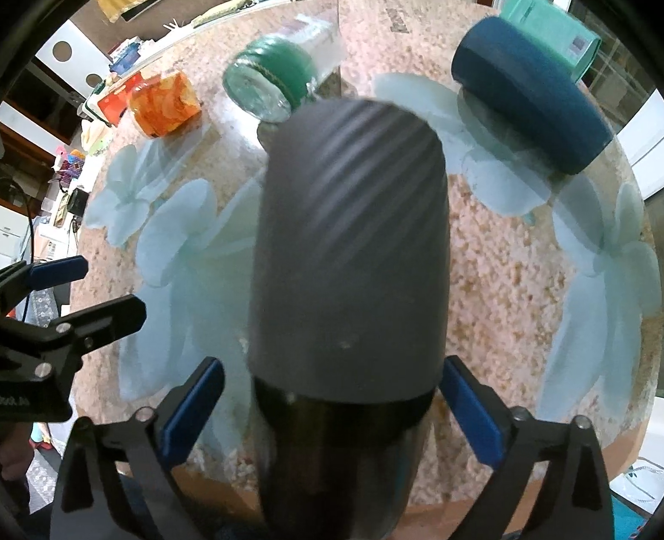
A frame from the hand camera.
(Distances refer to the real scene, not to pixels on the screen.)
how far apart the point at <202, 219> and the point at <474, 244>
17.9 cm
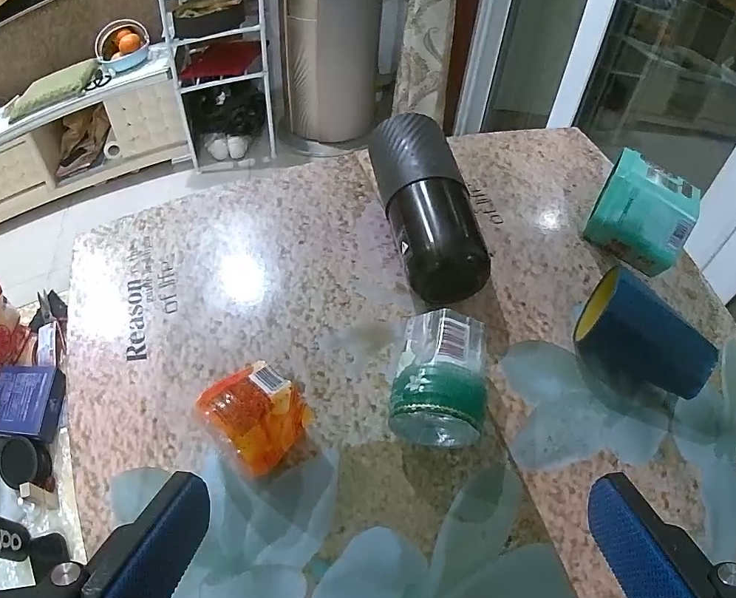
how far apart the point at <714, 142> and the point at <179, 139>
265.9 cm
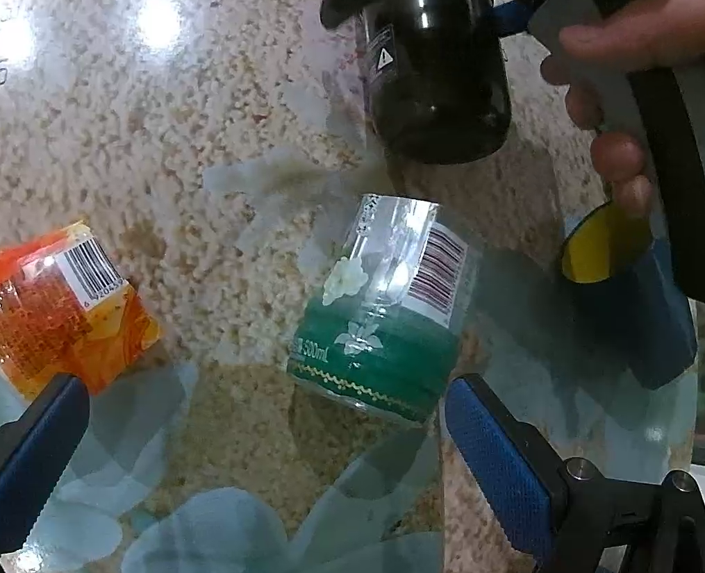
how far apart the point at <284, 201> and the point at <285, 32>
10.1 cm
